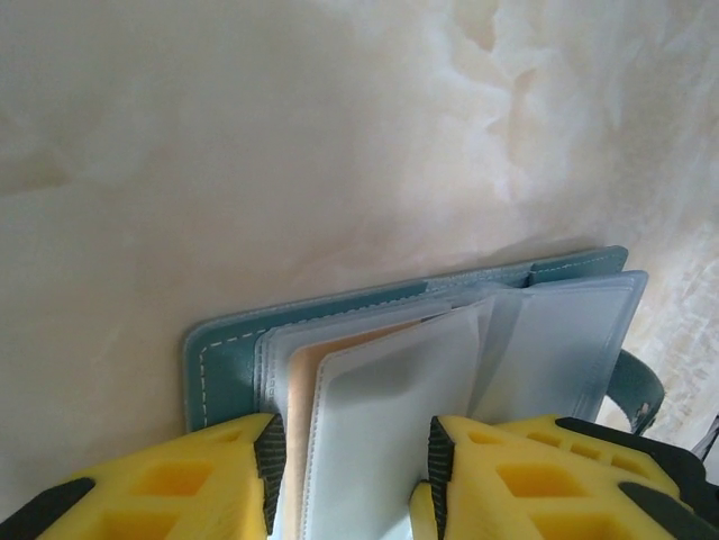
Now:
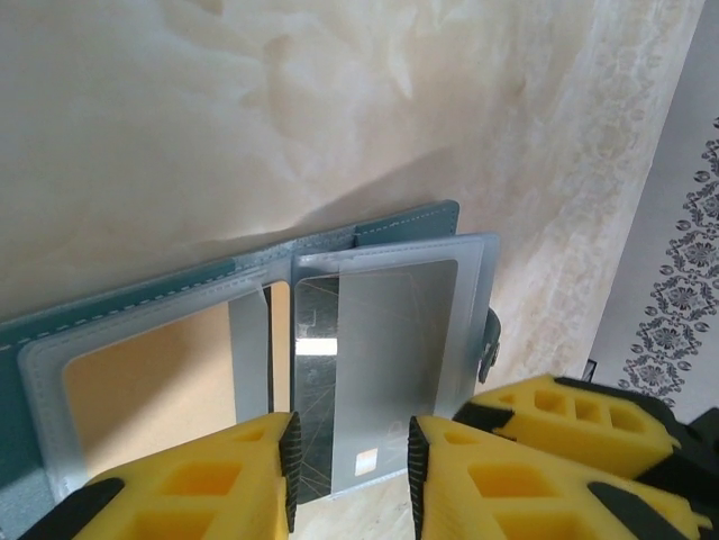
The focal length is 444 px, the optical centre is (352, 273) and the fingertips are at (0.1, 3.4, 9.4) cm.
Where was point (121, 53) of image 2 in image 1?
[416, 85]
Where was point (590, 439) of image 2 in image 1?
out of view
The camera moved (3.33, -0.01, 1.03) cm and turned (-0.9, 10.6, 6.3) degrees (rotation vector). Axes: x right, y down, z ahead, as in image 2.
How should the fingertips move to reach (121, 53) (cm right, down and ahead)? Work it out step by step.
Match in image 1: (416, 85)
Lens distortion: small
Without the rotation = (416, 85) rotated by (0.9, -10.6, -6.3) degrees = (312, 76)
Parallax in x = 312 - 121 = 191 px
Pixels from centre = 312 - 352 = -40 px
Depth = (focal length * move right - pixels from centre * move ahead) / parallax = (444 * 3.33 - (-40) * 1.03) / 191 = (1478.52 - (-41.2)) / 191 = 1519.72 / 191 = 8.0 cm
Right of the camera = (x - centre x) * depth / focal length = (121 - 352) * 8.0 / 444 = -4.2 cm
Down from the camera = (y - centre y) * depth / focal length = (53 - 273) * 8.0 / 444 = -4.0 cm
From the fingertips = (right, down, depth) - fingertips = (-4.2, -4.0, 8.0) - (0.1, 3.4, 9.4) = (-4.3, -7.4, -1.4) cm
Would closing now pinch that exact spot? no
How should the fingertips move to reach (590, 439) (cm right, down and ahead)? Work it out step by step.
Match in image 1: out of view, so can't triangulate
Depth by eye: about 14.0 cm
Right of the camera = (x - centre x) * depth / focal length = (590 - 352) * 14.0 / 444 = 7.5 cm
Down from the camera = (y - centre y) * depth / focal length = (439 - 273) * 14.0 / 444 = 5.2 cm
From the fingertips = (right, down, depth) - fingertips = (7.5, 5.2, 14.0) - (0.1, 3.4, 9.4) = (7.4, 1.8, 4.6) cm
Would closing now pinch that exact spot? no
